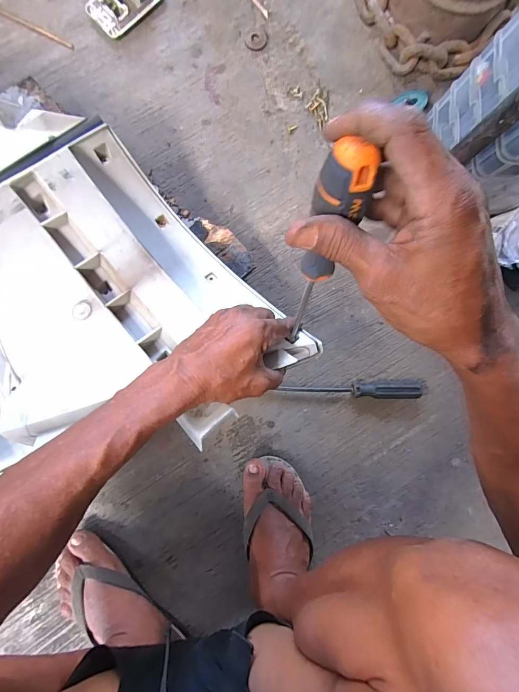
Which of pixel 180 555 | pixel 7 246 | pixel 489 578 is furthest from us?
pixel 180 555

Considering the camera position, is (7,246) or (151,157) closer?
(7,246)

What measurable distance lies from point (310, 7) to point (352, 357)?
53.7 centimetres

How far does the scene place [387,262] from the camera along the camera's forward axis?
19.4cm

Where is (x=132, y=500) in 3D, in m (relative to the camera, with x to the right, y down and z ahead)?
(-0.192, 0.234, 0.522)

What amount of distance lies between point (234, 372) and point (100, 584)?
0.381 m

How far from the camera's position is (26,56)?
20.02 inches

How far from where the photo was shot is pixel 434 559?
0.630 ft

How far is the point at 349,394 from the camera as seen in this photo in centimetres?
54.6

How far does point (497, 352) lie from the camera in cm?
19.9

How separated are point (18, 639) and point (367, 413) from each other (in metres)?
0.606

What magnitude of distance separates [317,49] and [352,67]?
0.202 ft

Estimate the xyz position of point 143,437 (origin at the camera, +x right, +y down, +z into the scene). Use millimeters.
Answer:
(-94, 74, 279)

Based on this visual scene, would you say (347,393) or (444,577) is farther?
(347,393)

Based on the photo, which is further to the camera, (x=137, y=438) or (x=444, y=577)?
(x=137, y=438)

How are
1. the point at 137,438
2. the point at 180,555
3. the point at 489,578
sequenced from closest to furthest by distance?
1. the point at 489,578
2. the point at 137,438
3. the point at 180,555

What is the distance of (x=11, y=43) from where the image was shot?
50.8 centimetres

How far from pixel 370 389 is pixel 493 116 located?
13.78 inches

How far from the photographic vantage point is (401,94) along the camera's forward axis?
0.524 m

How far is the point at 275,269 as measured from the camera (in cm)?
54.0

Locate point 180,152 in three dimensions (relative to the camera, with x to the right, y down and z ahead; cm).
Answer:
(-12.2, -29.7, 53.1)

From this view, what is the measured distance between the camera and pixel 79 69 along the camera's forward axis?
51.8 centimetres

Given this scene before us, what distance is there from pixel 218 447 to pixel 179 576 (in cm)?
19.7
